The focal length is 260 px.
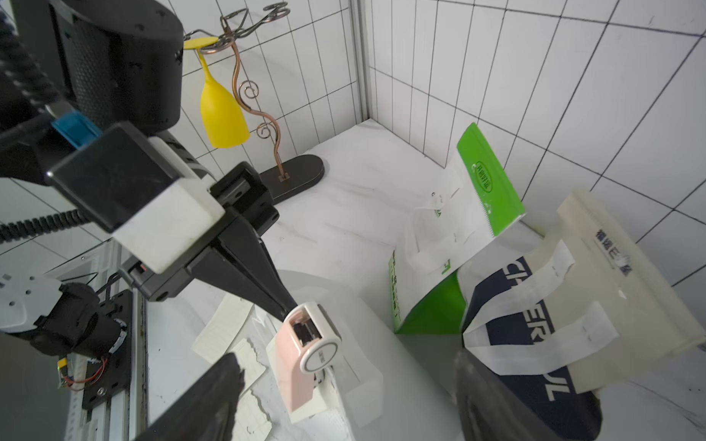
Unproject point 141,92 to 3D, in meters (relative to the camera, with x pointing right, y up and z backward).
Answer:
(-0.132, 0.074, -0.154)

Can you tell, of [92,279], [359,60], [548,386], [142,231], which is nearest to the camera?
[142,231]

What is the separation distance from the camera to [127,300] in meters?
0.50

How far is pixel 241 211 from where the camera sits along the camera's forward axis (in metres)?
0.19

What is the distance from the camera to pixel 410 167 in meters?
0.64

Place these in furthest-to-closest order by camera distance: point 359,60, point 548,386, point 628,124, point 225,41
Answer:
point 359,60, point 225,41, point 628,124, point 548,386

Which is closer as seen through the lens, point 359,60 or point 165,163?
point 165,163

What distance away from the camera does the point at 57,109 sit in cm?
9.4

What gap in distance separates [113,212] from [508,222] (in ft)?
0.80

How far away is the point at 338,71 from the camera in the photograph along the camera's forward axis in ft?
2.35

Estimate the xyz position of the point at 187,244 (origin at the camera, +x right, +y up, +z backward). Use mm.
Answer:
(-67, -9, -101)

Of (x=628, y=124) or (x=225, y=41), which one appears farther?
(x=225, y=41)

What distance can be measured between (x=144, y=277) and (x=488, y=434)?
18.6 cm

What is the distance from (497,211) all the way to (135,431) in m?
0.56

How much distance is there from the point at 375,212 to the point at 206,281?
1.428 feet

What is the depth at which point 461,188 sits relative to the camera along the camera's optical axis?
0.28 m

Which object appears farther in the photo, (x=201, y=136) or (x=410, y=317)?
(x=201, y=136)

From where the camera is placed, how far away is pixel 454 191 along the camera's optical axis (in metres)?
0.29

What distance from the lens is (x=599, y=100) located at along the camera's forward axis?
0.34 meters

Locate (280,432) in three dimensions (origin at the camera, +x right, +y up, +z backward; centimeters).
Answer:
(-10.0, -27.2, -34.7)

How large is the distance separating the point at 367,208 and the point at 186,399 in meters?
0.52

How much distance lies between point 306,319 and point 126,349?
49.8 centimetres

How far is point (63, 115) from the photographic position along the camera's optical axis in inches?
3.67
